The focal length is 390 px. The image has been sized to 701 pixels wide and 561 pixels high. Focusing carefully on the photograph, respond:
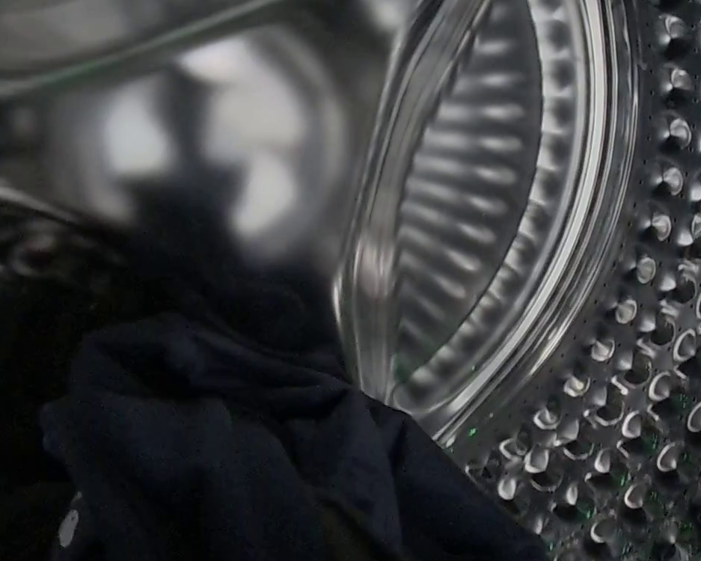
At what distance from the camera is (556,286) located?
0.27 m

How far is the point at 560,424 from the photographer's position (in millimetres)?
243

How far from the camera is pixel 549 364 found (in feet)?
0.87

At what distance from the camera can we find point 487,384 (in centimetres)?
28.0

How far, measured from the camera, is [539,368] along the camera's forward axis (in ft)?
0.88
